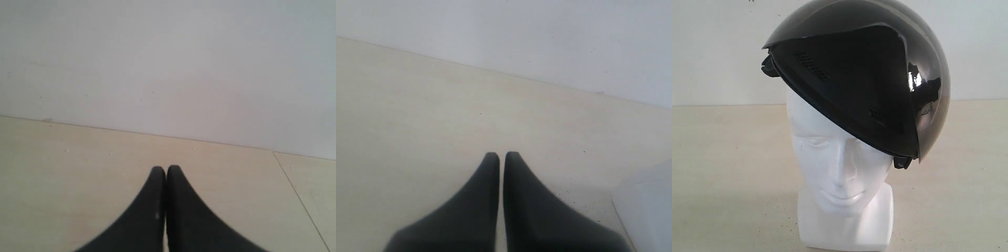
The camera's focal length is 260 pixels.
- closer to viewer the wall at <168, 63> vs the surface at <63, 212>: The surface at <63, 212>
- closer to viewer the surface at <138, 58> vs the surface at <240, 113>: The surface at <138, 58>
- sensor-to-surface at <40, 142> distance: 22.8 inches
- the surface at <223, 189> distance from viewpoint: 22.3 inches
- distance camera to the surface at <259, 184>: 23.7 inches
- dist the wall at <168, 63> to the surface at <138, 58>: 2.5 inches
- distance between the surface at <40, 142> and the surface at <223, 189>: 16.3 inches
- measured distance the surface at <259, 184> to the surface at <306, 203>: 4.0 inches
